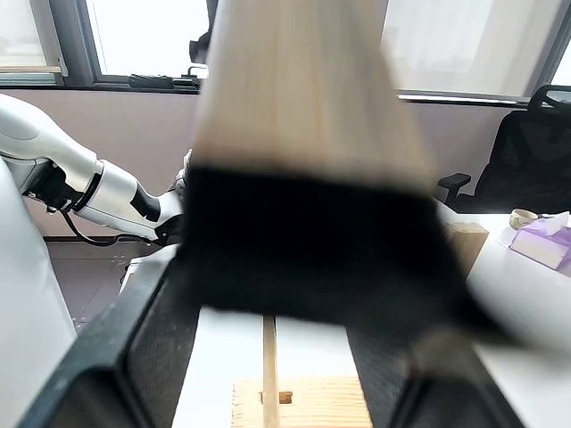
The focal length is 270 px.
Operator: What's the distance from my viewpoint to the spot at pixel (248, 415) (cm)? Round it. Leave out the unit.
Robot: 29
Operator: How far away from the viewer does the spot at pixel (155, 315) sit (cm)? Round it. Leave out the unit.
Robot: 6
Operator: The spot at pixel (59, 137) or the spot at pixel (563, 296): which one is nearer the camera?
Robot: spot at pixel (59, 137)
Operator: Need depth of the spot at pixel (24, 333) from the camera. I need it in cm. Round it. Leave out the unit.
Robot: 25
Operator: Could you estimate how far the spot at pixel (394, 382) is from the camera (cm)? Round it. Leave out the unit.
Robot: 6
